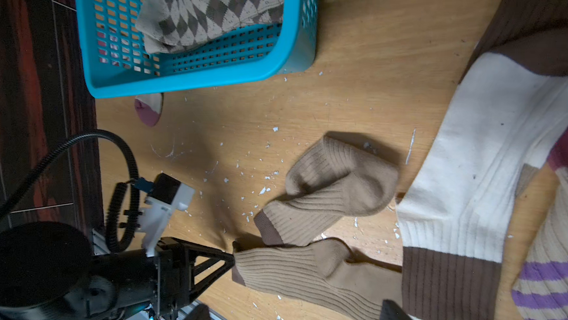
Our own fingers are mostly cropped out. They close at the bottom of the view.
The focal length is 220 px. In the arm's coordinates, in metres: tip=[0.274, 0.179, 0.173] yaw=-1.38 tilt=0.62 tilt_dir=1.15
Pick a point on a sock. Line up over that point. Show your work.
Sock: pixel (343, 182)
Where the gripper would land: (365, 223)
Offset right in the image: about -0.021 m
Offset up in the image: about 0.042 m
Image right, in the arm's axes = (cos(yaw), sin(yaw)) = (cos(-1.38), sin(-1.38)) = (0.190, -0.982)
Image up, in the arm's axes = (-sin(yaw), cos(yaw)) = (0.982, 0.190)
Move = offset right * image right + offset up * image up = -0.021 * (0.190, -0.982) + 0.042 * (0.982, 0.190) = (0.037, 0.029) m
Target = tip + move = (0.274, 0.179) + (0.037, 0.029) = (0.311, 0.208) m
Length of the move = sqrt(0.037^2 + 0.029^2) = 0.047 m
Already lined up (within 0.02 m)? 0.047 >= 0.02, so no
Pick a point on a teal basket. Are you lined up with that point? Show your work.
Teal basket: pixel (289, 38)
Where the gripper would land: (365, 223)
Offset right in the image: about -0.040 m
Offset up in the image: about 0.142 m
Image right, in the arm's axes = (cos(yaw), sin(yaw)) = (cos(-1.38), sin(-1.38)) = (0.190, -0.982)
Image up, in the arm's axes = (-sin(yaw), cos(yaw)) = (0.982, 0.190)
Move = offset right * image right + offset up * image up = -0.040 * (0.190, -0.982) + 0.142 * (0.982, 0.190) = (0.132, 0.066) m
Target = tip + move = (0.274, 0.179) + (0.132, 0.066) = (0.406, 0.245) m
Length of the move = sqrt(0.132^2 + 0.066^2) = 0.148 m
Lined up (within 0.02 m)? 0.148 >= 0.02, so no
